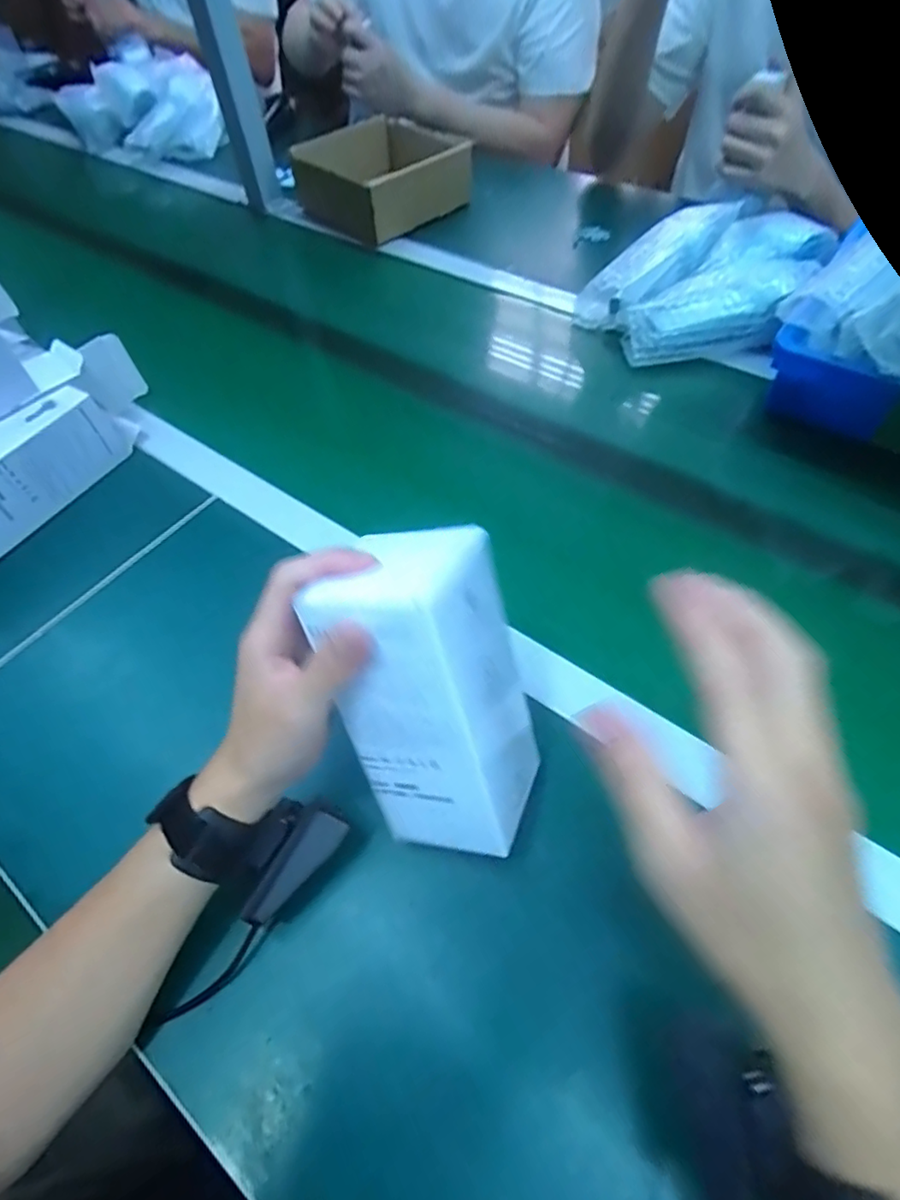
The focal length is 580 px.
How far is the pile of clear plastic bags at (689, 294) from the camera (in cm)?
64.7
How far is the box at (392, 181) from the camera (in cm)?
88.8
